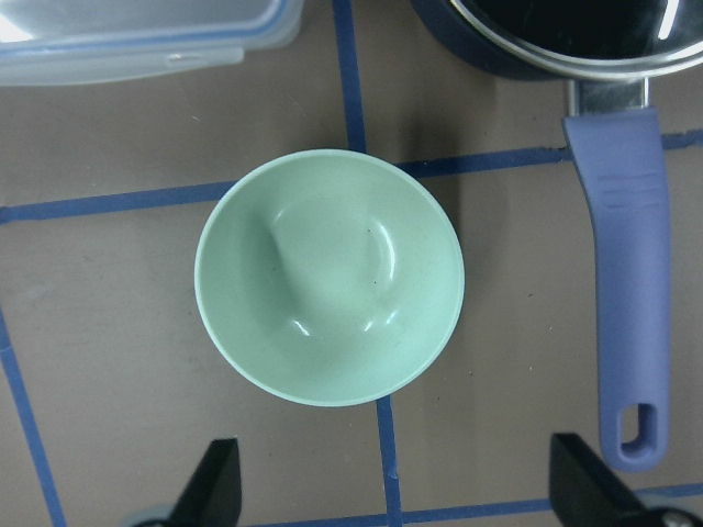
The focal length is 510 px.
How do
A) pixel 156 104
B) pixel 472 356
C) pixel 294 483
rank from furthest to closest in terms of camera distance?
1. pixel 294 483
2. pixel 472 356
3. pixel 156 104

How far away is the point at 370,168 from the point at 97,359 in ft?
0.717

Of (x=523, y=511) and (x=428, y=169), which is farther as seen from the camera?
(x=523, y=511)

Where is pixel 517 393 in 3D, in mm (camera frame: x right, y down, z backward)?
(106, 84, -329)

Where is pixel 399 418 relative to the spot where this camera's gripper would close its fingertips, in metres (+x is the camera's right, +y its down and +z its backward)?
(0.018, 0.044, -0.174)

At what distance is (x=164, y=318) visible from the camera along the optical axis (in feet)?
1.047

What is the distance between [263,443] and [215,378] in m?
0.055

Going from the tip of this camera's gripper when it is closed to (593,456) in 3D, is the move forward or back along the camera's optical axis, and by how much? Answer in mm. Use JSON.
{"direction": "back", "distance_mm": 31}

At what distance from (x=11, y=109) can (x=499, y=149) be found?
278mm

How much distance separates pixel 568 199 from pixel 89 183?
0.917ft

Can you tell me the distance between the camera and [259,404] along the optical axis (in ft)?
1.094

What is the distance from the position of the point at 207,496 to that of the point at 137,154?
0.232 metres

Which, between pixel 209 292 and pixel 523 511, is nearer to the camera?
pixel 209 292

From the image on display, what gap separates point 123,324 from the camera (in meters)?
0.320

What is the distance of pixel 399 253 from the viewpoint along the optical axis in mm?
295

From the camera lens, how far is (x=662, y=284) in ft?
0.696

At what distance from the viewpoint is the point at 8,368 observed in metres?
0.329

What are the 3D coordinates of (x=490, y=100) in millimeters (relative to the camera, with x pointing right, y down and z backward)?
(76, -91, -284)

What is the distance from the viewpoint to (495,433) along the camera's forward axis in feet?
1.103

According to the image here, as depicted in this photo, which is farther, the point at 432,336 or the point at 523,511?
the point at 523,511

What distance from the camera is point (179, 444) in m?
0.341

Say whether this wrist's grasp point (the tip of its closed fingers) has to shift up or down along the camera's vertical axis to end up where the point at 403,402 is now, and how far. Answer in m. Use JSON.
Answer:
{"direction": "down", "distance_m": 0.033}

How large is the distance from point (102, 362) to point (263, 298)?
12.0 centimetres

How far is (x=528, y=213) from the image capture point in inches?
11.78

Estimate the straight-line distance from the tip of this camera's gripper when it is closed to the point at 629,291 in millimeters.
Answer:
125

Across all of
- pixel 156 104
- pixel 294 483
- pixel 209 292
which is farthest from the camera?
pixel 294 483

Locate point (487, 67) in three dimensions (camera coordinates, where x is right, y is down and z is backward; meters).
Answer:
(0.072, -0.106, -0.275)
